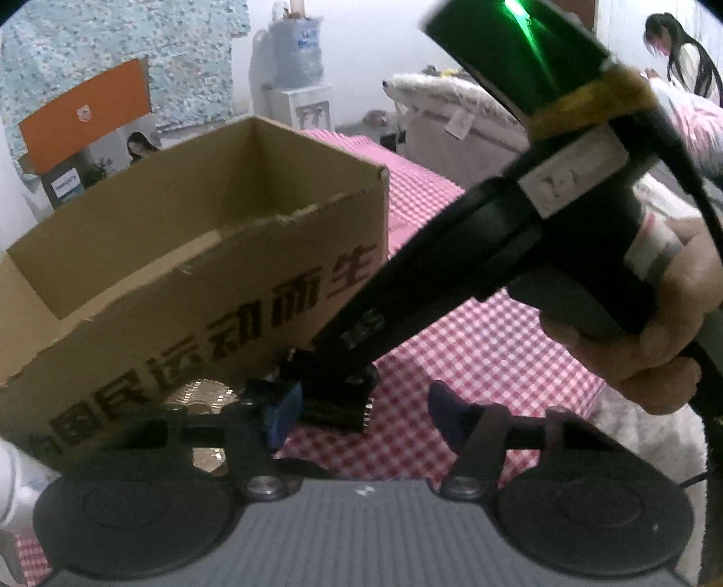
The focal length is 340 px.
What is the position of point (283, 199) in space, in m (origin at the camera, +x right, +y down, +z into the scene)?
(-0.080, -0.106, 0.315)

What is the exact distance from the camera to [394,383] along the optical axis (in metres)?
0.206

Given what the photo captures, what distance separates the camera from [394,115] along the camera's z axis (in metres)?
1.934

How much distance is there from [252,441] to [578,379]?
208mm

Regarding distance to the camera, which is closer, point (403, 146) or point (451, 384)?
point (451, 384)

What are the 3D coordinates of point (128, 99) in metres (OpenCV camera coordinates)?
(-0.726, -0.640, 0.697)

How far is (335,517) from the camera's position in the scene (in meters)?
0.052

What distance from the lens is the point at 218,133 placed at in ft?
0.923

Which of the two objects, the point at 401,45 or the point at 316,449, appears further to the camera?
the point at 401,45

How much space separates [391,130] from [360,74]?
15.97 inches

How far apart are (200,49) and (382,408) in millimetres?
1811

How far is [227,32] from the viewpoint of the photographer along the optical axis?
115.4cm

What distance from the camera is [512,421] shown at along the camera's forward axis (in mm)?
89

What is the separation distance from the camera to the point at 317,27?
1.212m

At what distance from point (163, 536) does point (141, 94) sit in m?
1.174

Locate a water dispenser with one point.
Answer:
(301, 90)

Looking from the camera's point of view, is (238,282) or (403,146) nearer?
(238,282)

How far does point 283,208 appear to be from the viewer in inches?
12.86
